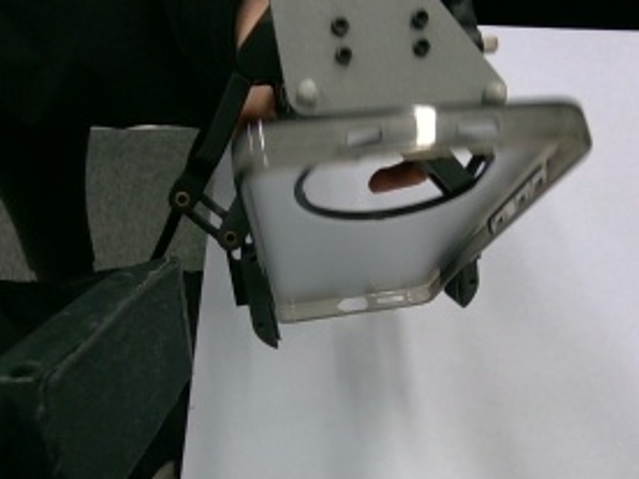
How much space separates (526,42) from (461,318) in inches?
14.24

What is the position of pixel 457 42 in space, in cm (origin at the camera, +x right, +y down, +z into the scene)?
(3.6, -5.2, 12.9)

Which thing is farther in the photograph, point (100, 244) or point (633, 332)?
point (100, 244)

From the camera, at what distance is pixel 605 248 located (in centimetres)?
33.3

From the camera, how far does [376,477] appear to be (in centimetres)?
23.9

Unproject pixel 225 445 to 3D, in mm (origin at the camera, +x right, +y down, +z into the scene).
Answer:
(-45, 100, 249)

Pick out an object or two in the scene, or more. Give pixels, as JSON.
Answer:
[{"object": "case", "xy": [387, 232]}]

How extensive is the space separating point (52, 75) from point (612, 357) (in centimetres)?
35.5

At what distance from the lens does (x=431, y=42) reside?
128mm

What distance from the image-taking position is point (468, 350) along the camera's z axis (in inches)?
11.12

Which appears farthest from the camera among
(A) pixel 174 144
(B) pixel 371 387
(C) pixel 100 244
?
(A) pixel 174 144

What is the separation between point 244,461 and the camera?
0.24 meters

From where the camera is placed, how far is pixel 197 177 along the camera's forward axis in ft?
0.61

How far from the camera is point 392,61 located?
12.7cm

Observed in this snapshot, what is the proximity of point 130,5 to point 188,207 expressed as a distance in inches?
5.60

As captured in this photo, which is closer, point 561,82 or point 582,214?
point 582,214

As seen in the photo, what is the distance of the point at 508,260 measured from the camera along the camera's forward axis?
1.068 ft

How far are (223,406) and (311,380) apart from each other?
0.152ft
